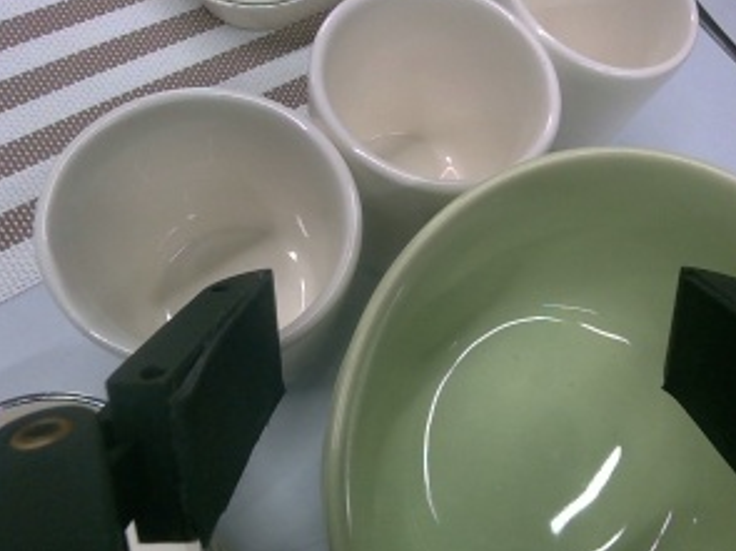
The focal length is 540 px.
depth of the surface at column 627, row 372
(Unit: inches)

5.7

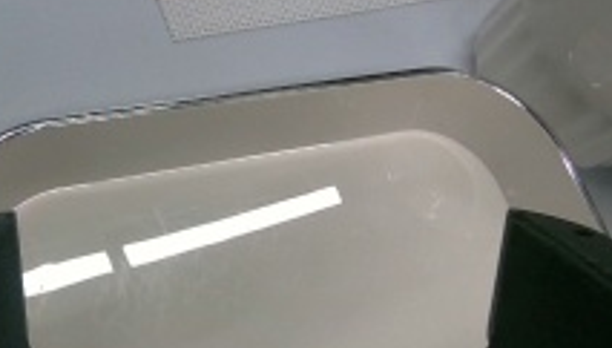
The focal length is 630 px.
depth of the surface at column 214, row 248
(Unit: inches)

5.8

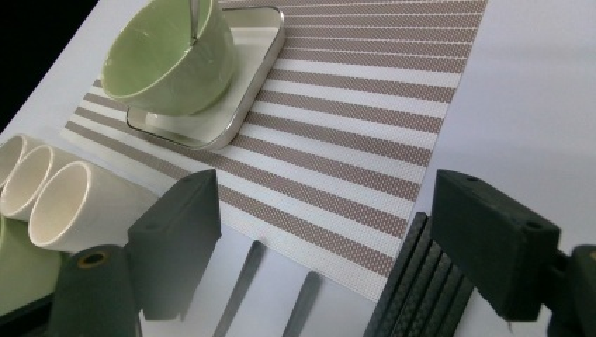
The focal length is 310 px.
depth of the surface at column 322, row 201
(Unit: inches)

7.9

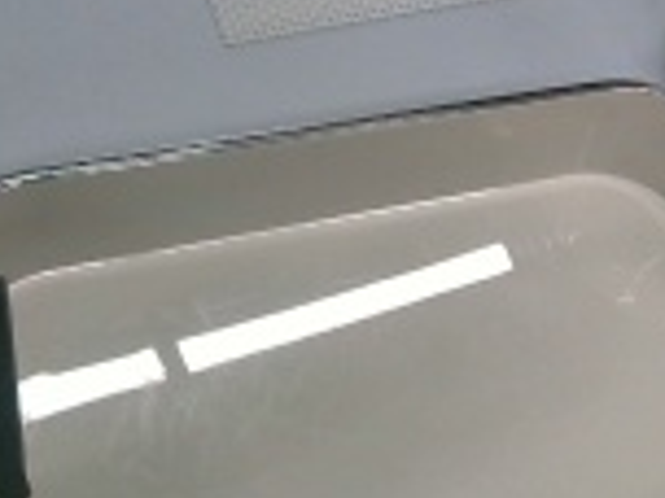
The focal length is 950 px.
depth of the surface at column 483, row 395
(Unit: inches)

6.3

